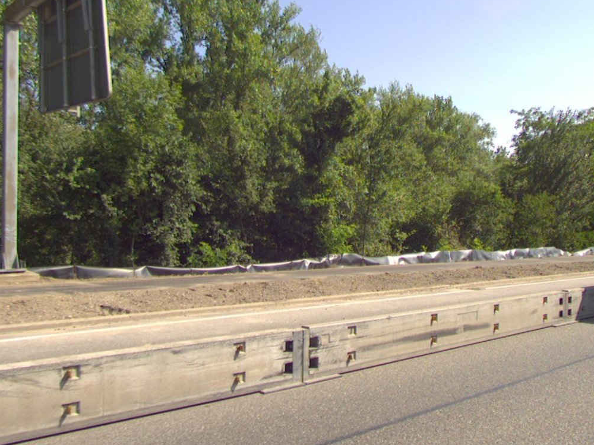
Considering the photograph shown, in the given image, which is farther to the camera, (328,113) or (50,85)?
(328,113)

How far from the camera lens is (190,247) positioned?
18.3 m

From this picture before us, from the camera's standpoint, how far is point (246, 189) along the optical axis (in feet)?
62.8

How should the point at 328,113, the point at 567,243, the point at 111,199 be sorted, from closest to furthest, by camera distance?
the point at 111,199
the point at 328,113
the point at 567,243

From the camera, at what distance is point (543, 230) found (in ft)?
109

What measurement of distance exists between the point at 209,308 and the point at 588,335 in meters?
5.97

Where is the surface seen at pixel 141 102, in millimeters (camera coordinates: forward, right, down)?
(16033, -4247, -3145)

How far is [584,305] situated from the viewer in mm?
10160

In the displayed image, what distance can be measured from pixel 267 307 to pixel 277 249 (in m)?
10.8

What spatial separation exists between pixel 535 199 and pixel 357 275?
76.5 feet

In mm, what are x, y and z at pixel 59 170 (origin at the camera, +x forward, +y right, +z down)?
(15402, -6268, -1311)

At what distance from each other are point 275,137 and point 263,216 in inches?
111

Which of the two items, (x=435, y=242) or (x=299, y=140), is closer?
(x=299, y=140)

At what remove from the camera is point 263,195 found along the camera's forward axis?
19338 millimetres

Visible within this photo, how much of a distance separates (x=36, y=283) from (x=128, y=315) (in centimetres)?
415

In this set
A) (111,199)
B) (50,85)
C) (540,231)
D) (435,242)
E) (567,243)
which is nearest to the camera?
(50,85)

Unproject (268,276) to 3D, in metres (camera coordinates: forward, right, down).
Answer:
(14.84, -0.73, 1.31)

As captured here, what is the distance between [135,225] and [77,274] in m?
2.35

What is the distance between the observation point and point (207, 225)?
61.2ft

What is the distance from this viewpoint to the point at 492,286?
51.8 feet

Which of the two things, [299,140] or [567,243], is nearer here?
[299,140]

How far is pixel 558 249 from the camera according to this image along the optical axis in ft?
105

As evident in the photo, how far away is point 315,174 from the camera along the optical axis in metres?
20.1
